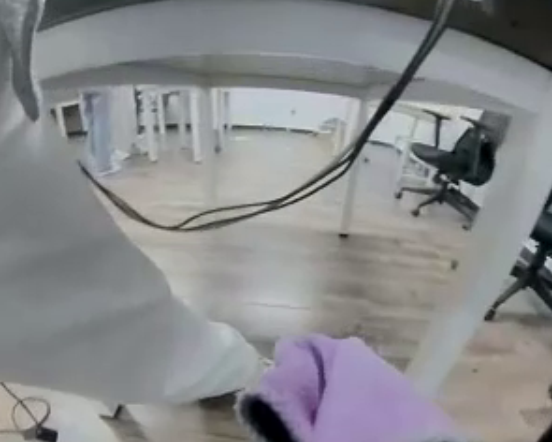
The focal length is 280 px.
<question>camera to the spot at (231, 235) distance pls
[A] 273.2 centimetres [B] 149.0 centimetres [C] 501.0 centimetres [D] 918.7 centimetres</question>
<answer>[B] 149.0 centimetres</answer>
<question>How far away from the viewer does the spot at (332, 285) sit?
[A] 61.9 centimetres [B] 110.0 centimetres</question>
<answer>[B] 110.0 centimetres</answer>
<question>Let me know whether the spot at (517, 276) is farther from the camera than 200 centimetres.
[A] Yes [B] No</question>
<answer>[B] No</answer>
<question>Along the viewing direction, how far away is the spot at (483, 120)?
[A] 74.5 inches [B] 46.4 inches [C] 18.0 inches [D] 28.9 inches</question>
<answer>[A] 74.5 inches</answer>
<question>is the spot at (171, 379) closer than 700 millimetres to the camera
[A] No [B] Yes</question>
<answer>[B] Yes</answer>
